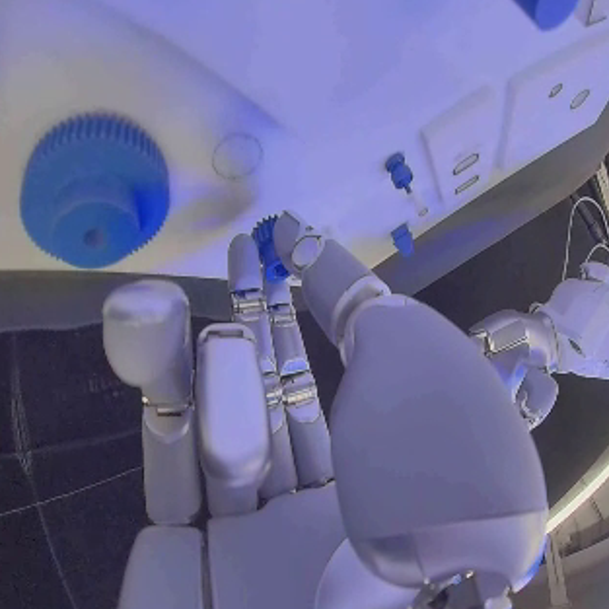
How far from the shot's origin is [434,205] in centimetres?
23.5

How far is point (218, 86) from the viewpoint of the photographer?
80 millimetres

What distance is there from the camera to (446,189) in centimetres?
19.5

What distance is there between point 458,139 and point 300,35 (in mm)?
123

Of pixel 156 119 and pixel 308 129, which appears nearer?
pixel 156 119

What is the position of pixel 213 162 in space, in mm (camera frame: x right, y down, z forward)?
(-41, -50, 107)

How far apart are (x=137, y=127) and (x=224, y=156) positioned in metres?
0.039

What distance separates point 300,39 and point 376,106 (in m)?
0.053

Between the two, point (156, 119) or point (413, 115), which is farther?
point (413, 115)

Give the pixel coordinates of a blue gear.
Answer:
(92,187)

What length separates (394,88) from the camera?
0.338 ft

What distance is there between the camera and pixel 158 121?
0.263 ft

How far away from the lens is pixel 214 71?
0.072 meters

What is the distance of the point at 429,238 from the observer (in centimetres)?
32.6

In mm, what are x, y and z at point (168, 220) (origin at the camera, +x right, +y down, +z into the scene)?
(-70, -34, 124)

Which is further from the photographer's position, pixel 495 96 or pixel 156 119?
pixel 495 96

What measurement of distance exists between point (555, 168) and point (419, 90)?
335 millimetres

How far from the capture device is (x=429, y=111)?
0.403ft
